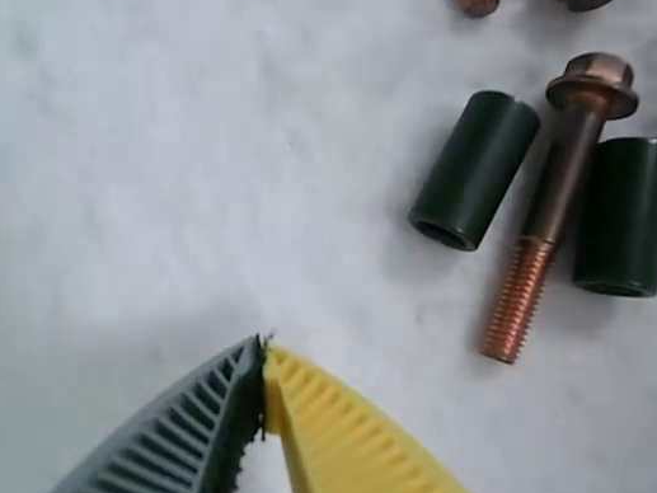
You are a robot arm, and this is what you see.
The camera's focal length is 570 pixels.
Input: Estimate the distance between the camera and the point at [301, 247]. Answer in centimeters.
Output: It's about 14.6 cm away.
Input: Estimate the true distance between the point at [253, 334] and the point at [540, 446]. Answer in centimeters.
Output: About 7.4 cm, straight-line.
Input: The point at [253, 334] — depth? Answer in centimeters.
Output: That's 14.2 cm.
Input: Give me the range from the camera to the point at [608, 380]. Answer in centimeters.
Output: Close to 14.0 cm.
